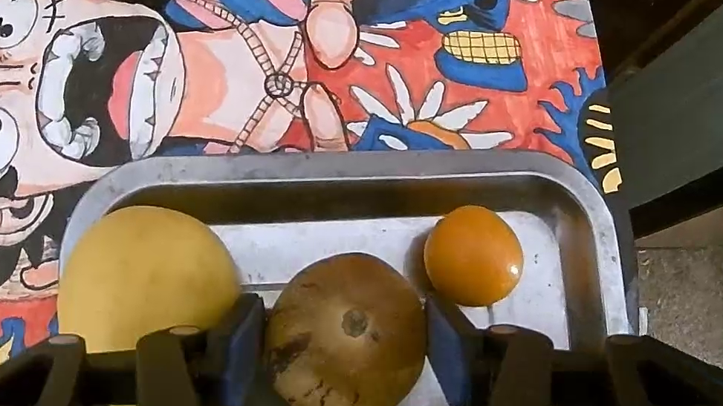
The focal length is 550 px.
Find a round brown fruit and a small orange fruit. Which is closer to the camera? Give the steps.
Round brown fruit: at (345, 337), depth ~ 13.7 cm
Small orange fruit: at (472, 256), depth ~ 17.3 cm
Depths: 13.7 < 17.3
Closer to the camera: round brown fruit
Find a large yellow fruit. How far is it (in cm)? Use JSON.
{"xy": [146, 270], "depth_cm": 13.7}
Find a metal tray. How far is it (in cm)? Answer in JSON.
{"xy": [598, 245], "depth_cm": 19.5}
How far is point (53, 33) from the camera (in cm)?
20.2
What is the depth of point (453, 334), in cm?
11.5
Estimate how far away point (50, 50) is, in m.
0.200
